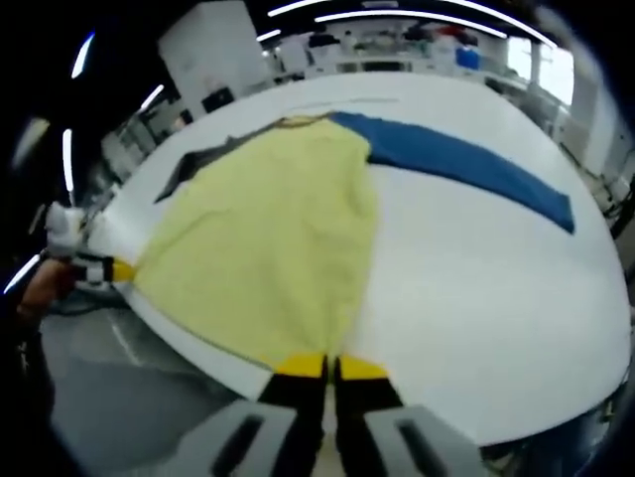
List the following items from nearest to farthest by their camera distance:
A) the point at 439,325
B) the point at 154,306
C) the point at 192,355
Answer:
the point at 439,325 < the point at 192,355 < the point at 154,306

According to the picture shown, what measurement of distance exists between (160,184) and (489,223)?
732mm

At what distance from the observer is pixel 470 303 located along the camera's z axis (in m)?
0.124

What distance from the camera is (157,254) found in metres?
0.242

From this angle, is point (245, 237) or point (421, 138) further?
point (421, 138)

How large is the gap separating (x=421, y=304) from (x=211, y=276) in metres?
0.192

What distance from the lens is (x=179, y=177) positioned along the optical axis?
1.214 feet

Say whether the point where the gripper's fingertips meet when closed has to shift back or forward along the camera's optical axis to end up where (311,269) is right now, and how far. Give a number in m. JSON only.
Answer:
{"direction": "forward", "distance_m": 0.030}

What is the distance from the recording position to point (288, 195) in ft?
0.738

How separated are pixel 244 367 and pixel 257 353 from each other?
0.020 meters

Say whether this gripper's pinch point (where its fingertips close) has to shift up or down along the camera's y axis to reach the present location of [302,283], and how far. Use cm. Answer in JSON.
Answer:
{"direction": "up", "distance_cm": 3.7}

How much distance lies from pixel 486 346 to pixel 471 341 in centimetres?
1.4

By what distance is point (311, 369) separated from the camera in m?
0.095

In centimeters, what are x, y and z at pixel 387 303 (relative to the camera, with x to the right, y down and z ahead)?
(4.3, 3.1, 14.1)

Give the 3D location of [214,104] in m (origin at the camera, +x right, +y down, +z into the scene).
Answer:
(-1.431, -1.973, 1.836)

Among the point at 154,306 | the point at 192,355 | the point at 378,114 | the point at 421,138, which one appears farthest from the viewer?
the point at 378,114

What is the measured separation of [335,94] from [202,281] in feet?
1.936

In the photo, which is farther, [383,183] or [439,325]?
[383,183]

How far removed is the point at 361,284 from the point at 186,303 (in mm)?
179

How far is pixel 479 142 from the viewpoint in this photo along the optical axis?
22.6 centimetres

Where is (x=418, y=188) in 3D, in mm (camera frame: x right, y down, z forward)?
(95, -74, 194)

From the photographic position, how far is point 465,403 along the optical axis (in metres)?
0.088

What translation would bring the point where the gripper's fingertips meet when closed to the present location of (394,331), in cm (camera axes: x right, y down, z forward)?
(3.4, -0.7, 0.1)

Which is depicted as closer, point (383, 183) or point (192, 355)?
point (192, 355)

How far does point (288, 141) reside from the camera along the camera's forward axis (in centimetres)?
30.9

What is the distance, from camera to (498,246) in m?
0.139

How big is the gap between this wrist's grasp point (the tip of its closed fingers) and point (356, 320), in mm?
19
